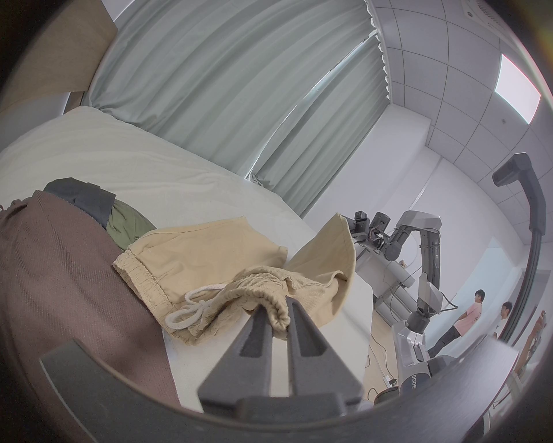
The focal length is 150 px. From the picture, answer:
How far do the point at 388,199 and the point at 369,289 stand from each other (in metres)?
1.966

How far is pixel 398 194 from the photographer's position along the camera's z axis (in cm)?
217.0

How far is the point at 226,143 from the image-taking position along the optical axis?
3.606ft

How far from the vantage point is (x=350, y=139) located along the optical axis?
1.887m

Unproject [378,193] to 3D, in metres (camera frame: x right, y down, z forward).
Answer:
(1.524, -0.422, 1.953)

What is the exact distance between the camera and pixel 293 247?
2.322 ft

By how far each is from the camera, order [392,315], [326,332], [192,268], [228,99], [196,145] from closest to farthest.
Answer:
[192,268]
[326,332]
[228,99]
[196,145]
[392,315]

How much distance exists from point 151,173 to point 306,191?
75.23 inches

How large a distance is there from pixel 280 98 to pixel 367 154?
173.0 cm

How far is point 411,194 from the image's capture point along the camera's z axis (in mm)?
2058

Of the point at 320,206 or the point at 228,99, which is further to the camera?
the point at 320,206

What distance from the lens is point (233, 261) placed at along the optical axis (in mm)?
330

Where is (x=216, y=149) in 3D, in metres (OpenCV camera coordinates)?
(-0.487, -0.584, 1.092)

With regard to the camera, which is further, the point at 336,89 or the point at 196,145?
the point at 336,89

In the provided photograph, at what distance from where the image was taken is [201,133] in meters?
0.940

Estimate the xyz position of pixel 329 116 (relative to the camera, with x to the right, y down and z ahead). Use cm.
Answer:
(59.5, -117.2, 141.1)

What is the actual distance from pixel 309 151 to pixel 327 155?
338mm

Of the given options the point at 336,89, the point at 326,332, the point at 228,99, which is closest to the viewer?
the point at 326,332

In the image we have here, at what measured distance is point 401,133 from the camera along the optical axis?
1750 millimetres

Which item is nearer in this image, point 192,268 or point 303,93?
point 192,268

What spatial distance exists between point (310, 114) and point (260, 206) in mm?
1135

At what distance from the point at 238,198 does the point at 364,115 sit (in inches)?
88.02

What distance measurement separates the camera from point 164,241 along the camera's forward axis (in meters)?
0.228
